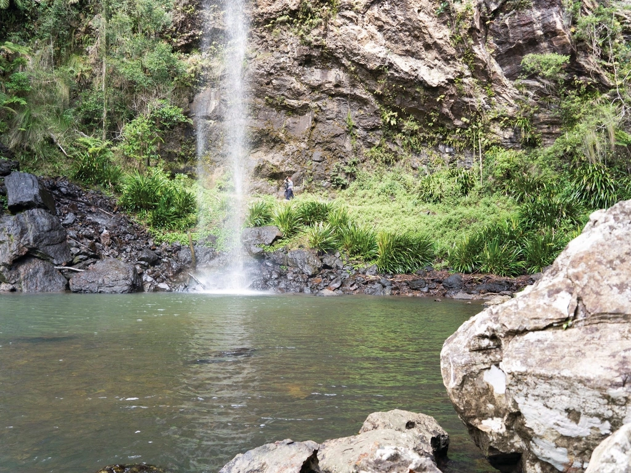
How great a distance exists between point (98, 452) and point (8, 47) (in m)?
19.5

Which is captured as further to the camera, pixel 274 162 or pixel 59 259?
pixel 274 162

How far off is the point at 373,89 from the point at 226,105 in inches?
290

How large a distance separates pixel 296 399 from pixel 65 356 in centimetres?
295

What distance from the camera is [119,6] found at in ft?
69.1

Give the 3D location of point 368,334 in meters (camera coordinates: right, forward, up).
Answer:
(0.82, 7.21, -1.51)

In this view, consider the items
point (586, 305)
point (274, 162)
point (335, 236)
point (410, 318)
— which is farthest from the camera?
point (274, 162)

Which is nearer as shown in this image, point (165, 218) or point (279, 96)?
point (165, 218)

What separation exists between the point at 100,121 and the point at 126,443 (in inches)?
853

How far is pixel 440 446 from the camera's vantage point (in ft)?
9.82

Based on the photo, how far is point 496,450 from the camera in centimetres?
255

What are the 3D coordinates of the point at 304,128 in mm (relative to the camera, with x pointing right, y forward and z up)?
(-541, 23375, 5429)

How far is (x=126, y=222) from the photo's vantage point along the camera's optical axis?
1648 centimetres

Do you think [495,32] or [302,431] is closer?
[302,431]

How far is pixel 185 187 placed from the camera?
20.5 metres

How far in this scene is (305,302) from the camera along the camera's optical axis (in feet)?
37.1

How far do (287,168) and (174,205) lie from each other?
7.26 metres

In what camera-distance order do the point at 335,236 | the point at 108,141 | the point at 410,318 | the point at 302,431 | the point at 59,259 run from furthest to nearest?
1. the point at 108,141
2. the point at 335,236
3. the point at 59,259
4. the point at 410,318
5. the point at 302,431

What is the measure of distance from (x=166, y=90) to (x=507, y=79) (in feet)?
53.1

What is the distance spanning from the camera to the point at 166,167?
22.6m

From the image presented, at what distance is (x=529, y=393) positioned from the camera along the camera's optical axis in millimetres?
2242

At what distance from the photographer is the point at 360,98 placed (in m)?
23.4

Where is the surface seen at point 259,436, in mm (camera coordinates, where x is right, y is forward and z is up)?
(-393, 3281, -1409)
